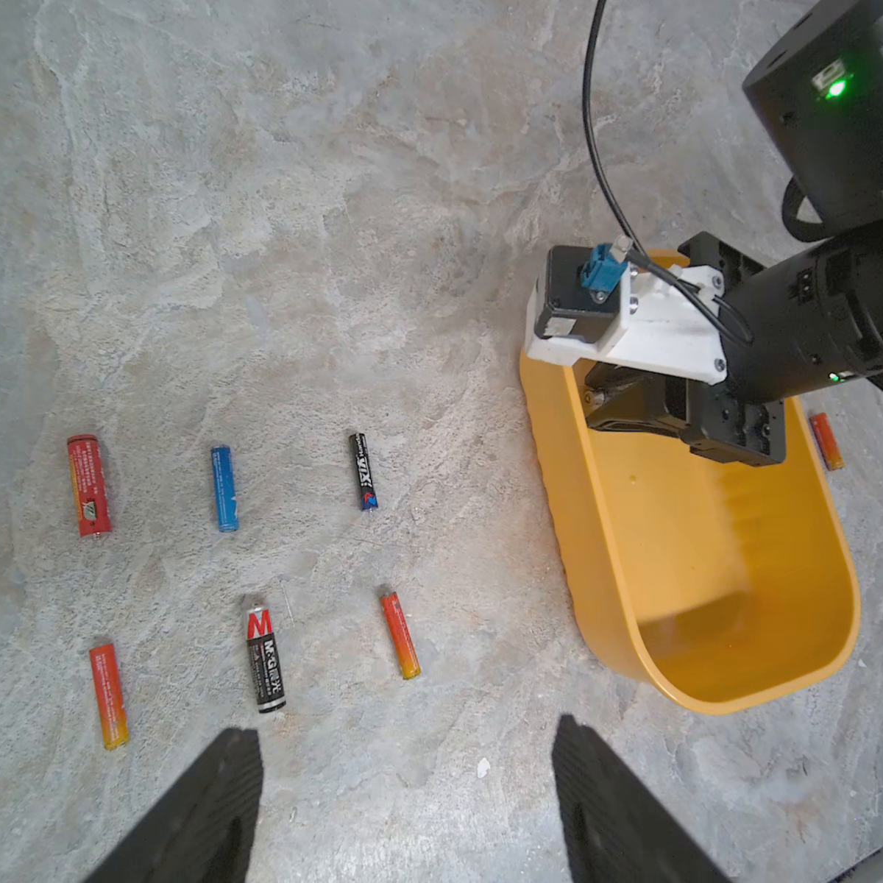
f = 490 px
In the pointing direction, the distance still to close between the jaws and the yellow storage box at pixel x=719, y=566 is 208 millimetres.
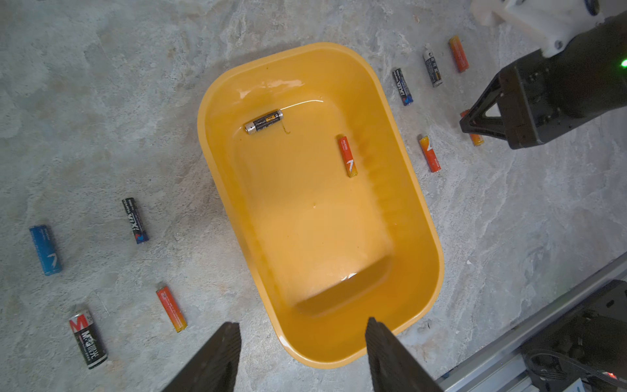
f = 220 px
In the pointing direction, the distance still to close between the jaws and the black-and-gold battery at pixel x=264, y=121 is 178 millimetres.
